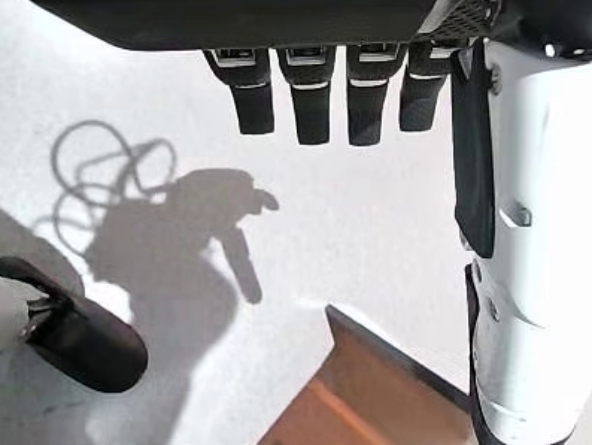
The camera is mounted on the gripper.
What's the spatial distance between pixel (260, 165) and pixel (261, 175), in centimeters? 1.3 cm
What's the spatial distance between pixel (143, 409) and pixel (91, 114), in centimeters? 31.5 cm
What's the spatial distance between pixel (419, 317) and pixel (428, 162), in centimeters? 21.2 cm
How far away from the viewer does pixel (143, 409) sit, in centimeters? 52.5 cm
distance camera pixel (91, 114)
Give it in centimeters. 53.7 cm
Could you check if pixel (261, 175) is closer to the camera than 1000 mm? yes
